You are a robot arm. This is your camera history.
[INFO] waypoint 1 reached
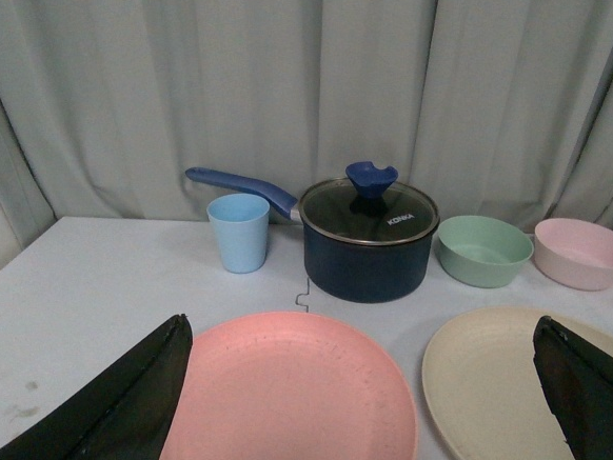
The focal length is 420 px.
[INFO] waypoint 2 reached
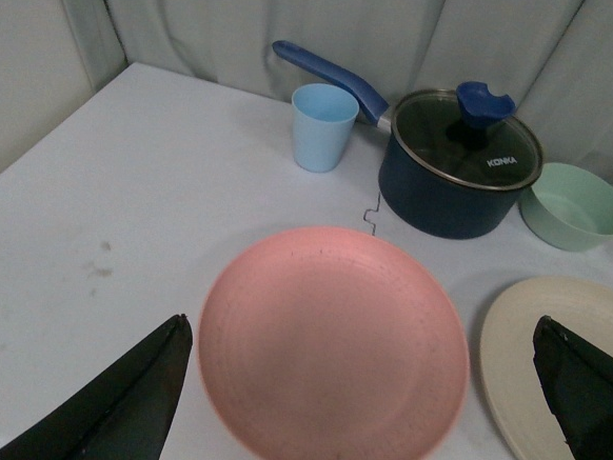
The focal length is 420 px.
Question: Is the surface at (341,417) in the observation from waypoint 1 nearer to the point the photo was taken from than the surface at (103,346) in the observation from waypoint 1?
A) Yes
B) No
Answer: A)

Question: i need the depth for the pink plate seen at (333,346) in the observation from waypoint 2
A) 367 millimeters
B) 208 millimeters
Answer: A)

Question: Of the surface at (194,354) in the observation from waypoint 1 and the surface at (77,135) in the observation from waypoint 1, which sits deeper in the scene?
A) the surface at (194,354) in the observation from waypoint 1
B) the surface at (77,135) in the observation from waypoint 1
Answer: B)

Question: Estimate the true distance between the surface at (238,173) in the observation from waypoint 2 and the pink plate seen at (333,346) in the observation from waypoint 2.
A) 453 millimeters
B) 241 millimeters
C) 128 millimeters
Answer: B)

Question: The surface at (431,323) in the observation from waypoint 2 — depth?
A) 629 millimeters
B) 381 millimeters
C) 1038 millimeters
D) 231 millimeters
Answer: B)

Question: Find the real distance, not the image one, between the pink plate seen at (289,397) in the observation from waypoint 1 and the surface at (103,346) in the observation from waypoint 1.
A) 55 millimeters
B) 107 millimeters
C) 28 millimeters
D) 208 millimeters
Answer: D)

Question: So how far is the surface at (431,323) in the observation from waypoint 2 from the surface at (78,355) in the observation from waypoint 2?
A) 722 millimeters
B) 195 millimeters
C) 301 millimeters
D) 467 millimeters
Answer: C)

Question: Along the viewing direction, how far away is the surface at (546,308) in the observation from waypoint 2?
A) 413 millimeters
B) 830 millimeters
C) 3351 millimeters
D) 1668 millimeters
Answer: A)

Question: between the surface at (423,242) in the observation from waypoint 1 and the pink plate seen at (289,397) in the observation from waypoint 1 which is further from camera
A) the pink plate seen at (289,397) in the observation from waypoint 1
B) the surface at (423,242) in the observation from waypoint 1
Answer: B)

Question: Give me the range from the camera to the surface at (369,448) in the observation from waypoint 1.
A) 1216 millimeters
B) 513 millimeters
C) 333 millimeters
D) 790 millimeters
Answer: C)

